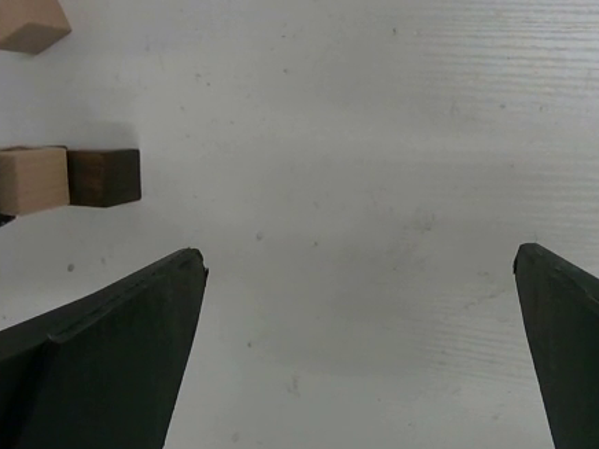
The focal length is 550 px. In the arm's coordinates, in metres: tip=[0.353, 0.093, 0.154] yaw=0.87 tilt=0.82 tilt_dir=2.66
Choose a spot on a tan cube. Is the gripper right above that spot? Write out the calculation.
Tan cube: at (19, 13)
Going straight down, the gripper lands at: (428, 207)
Gap right in the image ≈ -0.208 m
Gap up in the image ≈ 0.103 m
Image right, in the arm's axes = (cos(yaw), sin(yaw)) = (cos(0.87), sin(0.87)) = (0.645, 0.764)
Image up, in the arm's axes = (-sin(yaw), cos(yaw)) = (-0.764, 0.645)
Move = gap right × image right + gap up × image up = -0.208 × (0.645, 0.764) + 0.103 × (-0.764, 0.645) = (-0.213, -0.092) m
New position = tip + move = (0.353, 0.093) + (-0.213, -0.092) = (0.140, 0.001) m
Distance to move = √((-0.213)² + (-0.092)²) = 0.232 m
Lined up (within 0.02 m)? 0.232 ≥ 0.02, so no
